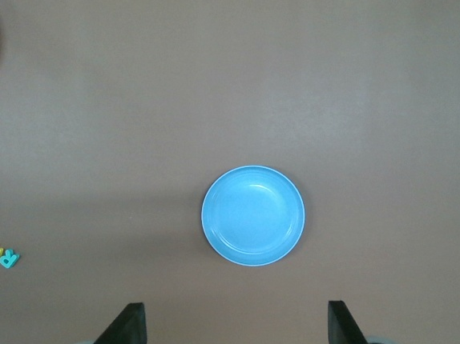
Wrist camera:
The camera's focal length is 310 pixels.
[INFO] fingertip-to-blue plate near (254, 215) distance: 448mm
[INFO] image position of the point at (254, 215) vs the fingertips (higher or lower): higher
